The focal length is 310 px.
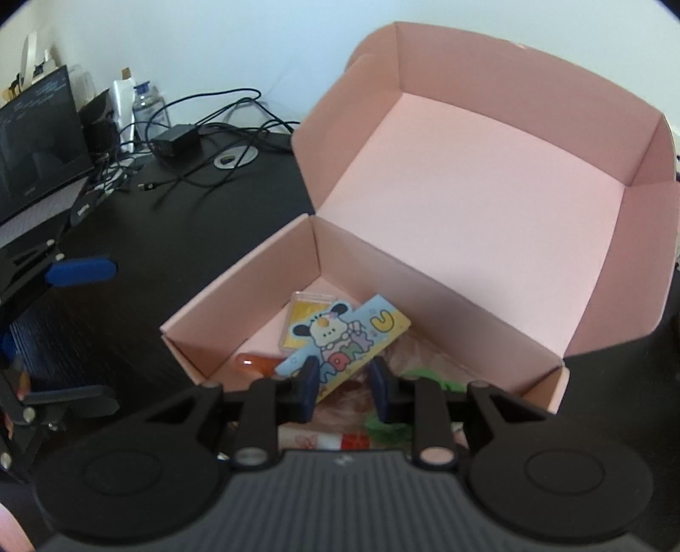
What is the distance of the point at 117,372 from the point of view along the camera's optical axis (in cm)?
18.9

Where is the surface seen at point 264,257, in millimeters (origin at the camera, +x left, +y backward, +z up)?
(45, -181, 18)

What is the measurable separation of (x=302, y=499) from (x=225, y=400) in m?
0.050

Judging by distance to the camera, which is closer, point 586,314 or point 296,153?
point 586,314

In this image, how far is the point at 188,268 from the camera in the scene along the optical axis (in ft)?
0.832

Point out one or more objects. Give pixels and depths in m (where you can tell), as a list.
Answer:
- cartoon-dog card [340,335]: 0.172 m
- yellow packet [307,309]
- laptop [38,148]

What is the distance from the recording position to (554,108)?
0.125m

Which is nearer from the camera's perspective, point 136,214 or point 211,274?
point 211,274

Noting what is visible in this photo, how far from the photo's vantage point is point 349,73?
151 mm

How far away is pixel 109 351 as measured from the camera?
0.200m

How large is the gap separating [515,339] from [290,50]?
1.416 ft

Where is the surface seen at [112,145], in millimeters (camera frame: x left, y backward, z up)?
(483, -481, 303)

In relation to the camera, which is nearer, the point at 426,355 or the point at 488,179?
the point at 488,179

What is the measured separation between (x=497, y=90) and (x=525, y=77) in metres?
0.022

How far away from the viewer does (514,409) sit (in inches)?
2.91

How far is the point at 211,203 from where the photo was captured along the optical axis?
0.313 metres

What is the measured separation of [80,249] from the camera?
0.924ft

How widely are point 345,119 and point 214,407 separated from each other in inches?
6.49
